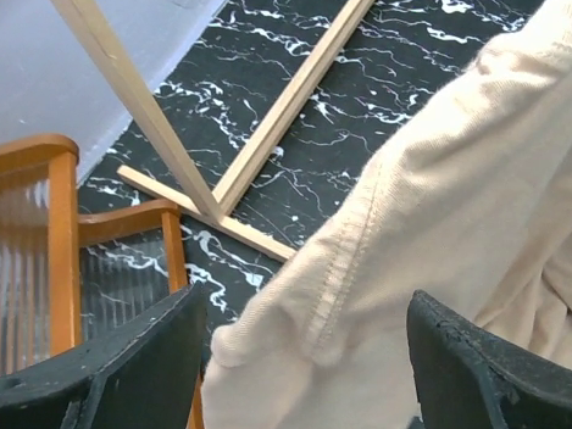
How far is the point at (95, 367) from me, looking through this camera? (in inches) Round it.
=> 3 inches.
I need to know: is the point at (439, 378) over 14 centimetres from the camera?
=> No.
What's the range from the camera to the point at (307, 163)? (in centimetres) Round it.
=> 55 centimetres.
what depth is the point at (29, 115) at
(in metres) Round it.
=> 0.52 metres.
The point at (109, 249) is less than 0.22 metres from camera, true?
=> No.
